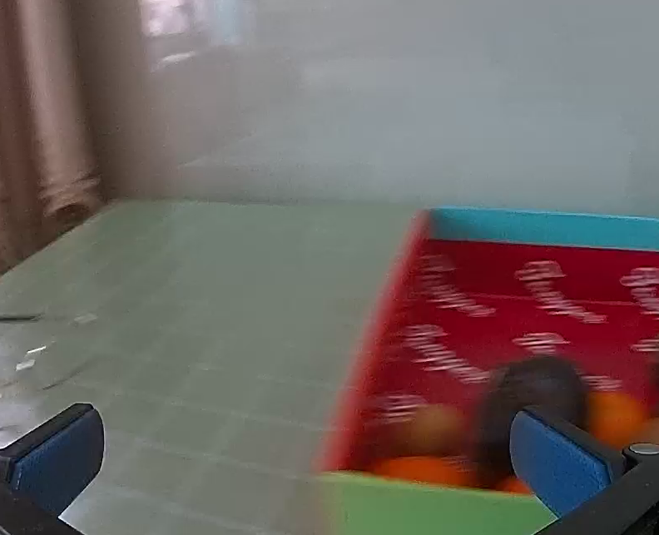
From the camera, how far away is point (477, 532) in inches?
6.60

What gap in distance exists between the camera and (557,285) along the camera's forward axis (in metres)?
0.375

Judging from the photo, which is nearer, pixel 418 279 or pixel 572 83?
pixel 418 279

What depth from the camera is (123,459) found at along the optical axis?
0.871 feet

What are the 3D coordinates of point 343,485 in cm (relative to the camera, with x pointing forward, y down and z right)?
(17.2, 6.3, 0.4)

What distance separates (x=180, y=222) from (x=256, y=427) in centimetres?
31.6

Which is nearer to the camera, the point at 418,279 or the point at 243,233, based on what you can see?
the point at 418,279

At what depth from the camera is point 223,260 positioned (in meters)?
0.471

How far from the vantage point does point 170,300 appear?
414 mm

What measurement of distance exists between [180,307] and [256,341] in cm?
7.4

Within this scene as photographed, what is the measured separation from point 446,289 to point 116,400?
8.34 inches

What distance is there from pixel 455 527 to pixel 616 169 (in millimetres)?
444

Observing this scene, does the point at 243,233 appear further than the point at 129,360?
Yes

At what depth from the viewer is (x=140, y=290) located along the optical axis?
1.403ft

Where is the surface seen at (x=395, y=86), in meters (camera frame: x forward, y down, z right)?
(0.554, -0.166, 0.061)

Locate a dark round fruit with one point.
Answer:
(539, 393)

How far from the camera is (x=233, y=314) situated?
0.392 metres

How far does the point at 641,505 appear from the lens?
0.077 m
